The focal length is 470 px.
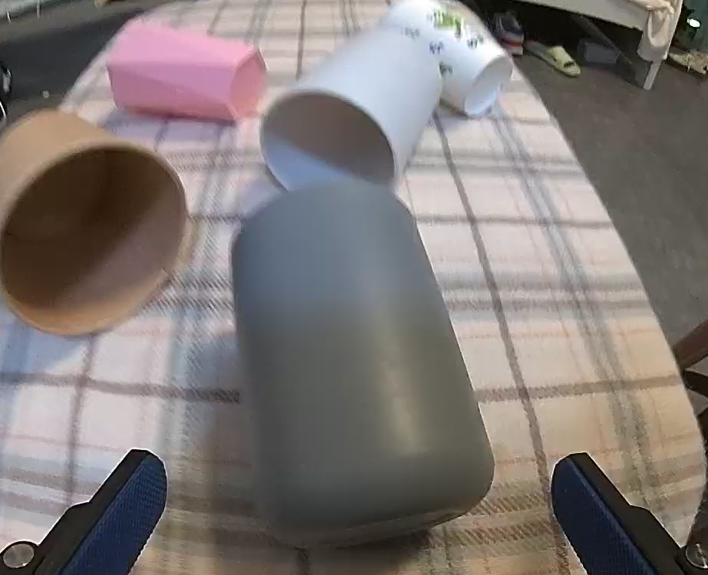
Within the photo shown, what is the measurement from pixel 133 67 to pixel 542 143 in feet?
0.910

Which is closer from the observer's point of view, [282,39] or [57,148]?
[57,148]

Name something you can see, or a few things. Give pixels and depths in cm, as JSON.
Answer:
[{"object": "grey cup", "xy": [351, 356], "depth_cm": 11.0}, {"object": "plaid blanket", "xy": [567, 287], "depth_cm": 21.7}]

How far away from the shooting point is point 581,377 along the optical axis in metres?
0.186

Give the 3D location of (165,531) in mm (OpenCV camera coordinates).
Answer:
(-68, 86, 143)

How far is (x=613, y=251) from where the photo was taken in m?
0.235

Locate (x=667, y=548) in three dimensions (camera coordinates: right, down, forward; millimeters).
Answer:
(59, 47, 63)

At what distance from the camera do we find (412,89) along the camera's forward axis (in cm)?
22.7

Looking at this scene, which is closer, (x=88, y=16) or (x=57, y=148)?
(x=57, y=148)

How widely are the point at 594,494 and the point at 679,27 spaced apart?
3.615 m

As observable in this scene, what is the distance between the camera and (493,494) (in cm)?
15.6

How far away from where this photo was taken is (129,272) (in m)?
0.210

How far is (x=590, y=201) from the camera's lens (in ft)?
0.855

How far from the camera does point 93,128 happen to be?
7.05 inches

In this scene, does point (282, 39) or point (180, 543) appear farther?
point (282, 39)

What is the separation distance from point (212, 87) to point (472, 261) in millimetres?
189

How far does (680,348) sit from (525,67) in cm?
136.6

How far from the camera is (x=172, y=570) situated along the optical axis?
5.27 inches
